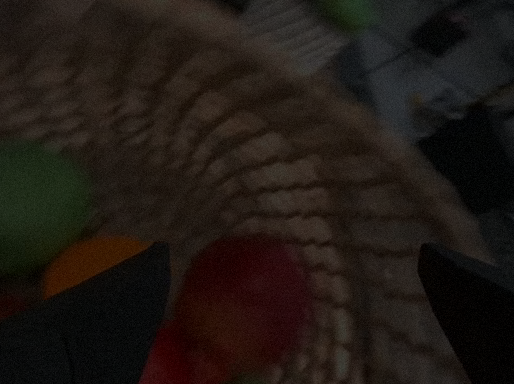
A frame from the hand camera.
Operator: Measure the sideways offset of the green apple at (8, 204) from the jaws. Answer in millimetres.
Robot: left 153
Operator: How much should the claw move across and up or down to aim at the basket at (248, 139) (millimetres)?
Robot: left 26, up 0
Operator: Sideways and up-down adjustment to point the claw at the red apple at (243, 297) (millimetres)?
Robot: left 26, down 84
